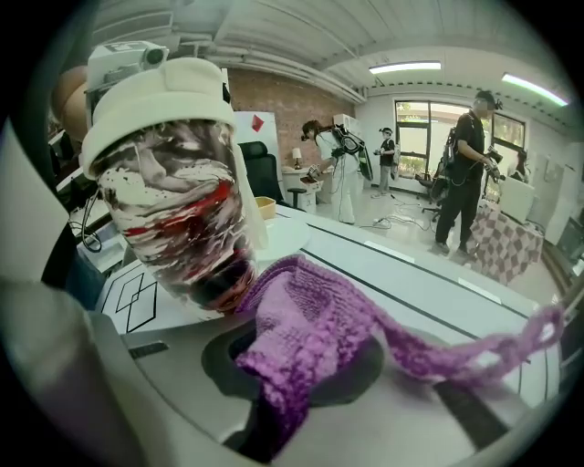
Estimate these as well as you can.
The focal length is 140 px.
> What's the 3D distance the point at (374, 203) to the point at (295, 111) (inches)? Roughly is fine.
Approximately 101 in.
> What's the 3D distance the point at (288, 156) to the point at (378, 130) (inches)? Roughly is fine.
Approximately 123 in.
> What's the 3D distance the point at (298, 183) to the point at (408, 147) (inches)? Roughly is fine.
Approximately 148 in.
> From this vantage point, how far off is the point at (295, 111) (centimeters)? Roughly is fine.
Roughly 220 cm from the viewpoint.
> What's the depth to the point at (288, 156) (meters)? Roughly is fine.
Maybe 2.52 m.
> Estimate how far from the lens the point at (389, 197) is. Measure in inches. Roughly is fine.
Approximately 120 in.
